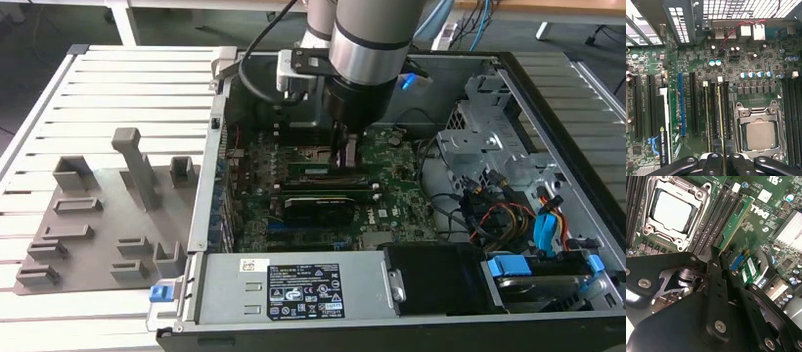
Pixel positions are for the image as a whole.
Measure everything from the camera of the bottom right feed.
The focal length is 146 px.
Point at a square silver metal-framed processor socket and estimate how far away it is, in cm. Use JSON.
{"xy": [674, 211], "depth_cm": 18.7}
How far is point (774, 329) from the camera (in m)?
0.098
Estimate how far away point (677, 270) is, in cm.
10.7
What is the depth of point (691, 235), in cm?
20.7
